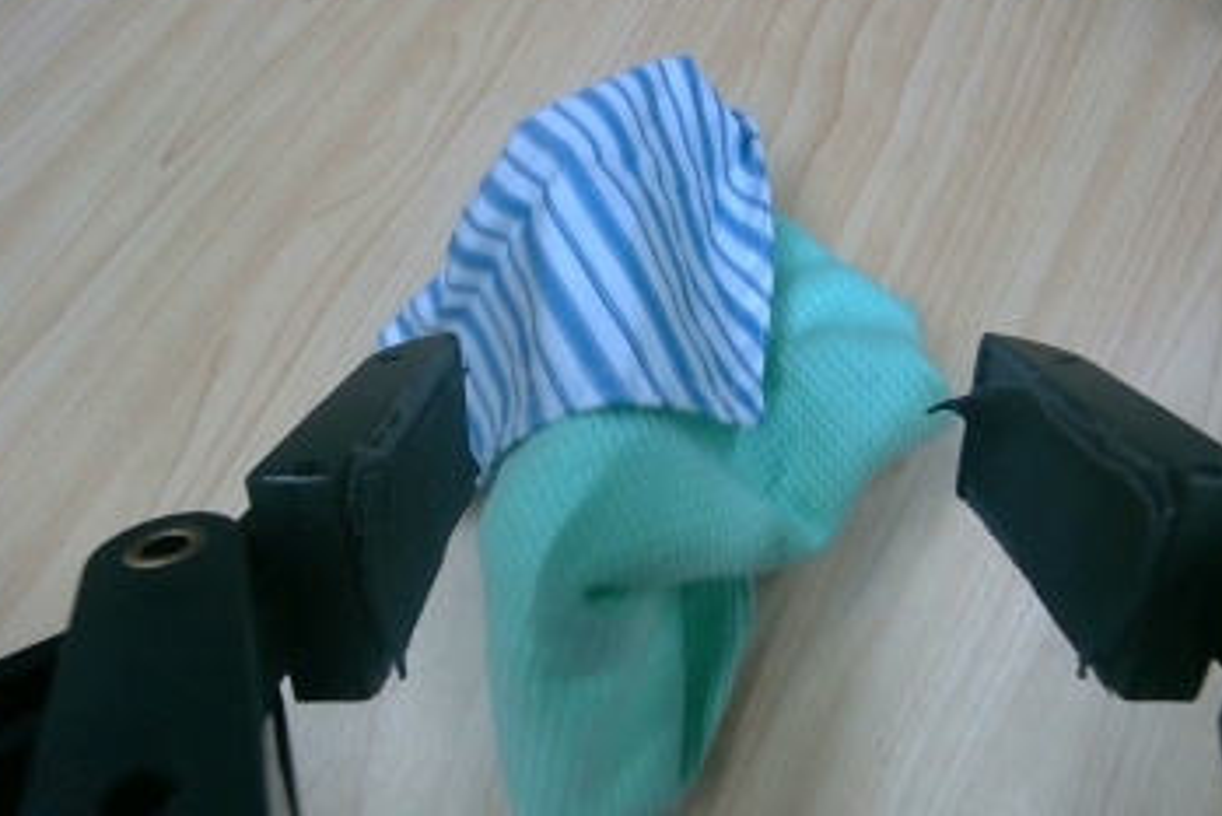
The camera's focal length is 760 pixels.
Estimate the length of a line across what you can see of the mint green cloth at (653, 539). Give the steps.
True size ≈ 13.3 cm
Endpoints: (504, 757), (843, 264)
Size in the image = √((843 − 504)² + (757 − 264)²) = 598 px
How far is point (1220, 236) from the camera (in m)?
0.193
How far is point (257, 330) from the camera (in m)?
0.216
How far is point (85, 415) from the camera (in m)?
0.212
